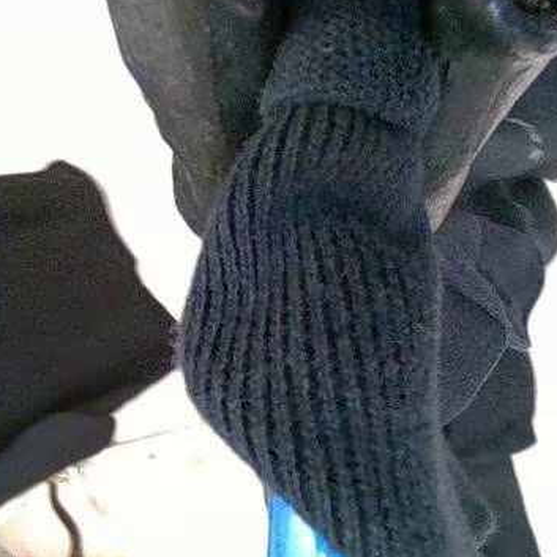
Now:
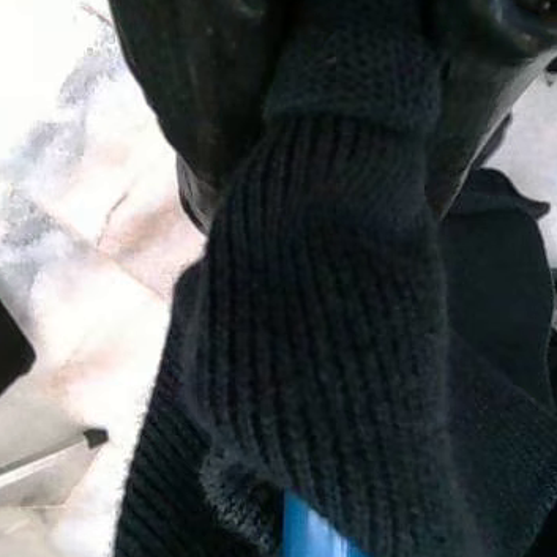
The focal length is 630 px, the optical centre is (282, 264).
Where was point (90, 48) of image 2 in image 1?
hidden
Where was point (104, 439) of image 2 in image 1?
hidden
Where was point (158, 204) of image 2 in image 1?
hidden
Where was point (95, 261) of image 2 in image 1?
hidden
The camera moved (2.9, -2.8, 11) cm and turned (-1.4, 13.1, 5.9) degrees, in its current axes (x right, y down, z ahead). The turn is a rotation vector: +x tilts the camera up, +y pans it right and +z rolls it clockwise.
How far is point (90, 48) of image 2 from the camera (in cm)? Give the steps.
Match in image 1: hidden, so can't triangulate
Depth ~ 82.1 cm
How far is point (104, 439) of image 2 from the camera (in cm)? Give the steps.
Match in image 1: hidden, so can't triangulate
Depth ~ 96.2 cm
